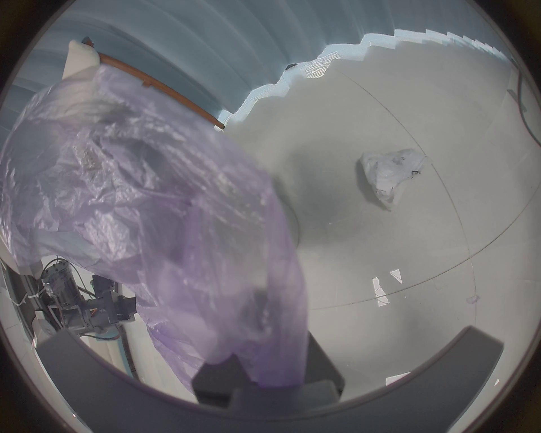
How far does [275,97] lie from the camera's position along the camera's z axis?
471 millimetres

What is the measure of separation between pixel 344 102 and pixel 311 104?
104 millimetres

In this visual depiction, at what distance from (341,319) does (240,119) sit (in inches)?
29.17

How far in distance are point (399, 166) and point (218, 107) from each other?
2.474 feet

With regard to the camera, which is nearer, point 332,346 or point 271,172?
point 332,346

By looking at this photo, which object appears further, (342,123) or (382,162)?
(342,123)

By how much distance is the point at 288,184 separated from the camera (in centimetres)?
35.1

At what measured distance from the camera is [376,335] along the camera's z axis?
0.178 meters

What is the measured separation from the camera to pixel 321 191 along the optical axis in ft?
0.984

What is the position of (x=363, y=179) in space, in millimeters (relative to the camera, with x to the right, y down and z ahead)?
(189, -76, 258)

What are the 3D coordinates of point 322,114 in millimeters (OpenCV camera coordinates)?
(147, -287, 343)

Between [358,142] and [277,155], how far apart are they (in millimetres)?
213

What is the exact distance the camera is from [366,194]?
0.249m

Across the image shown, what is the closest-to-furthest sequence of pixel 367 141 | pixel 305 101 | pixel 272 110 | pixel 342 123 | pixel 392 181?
pixel 392 181 < pixel 367 141 < pixel 342 123 < pixel 305 101 < pixel 272 110

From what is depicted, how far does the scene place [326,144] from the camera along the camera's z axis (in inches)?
12.52

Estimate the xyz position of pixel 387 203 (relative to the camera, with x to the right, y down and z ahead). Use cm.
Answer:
(19.4, -2.1, 20.1)

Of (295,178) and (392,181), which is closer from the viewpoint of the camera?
(392,181)

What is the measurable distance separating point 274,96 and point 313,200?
1.569ft

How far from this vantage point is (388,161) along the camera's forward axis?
19.0cm

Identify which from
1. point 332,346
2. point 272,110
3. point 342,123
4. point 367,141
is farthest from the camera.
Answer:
point 272,110

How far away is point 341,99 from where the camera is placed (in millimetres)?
318

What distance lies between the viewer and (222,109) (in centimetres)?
60.3

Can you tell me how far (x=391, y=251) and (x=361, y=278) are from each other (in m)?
0.073
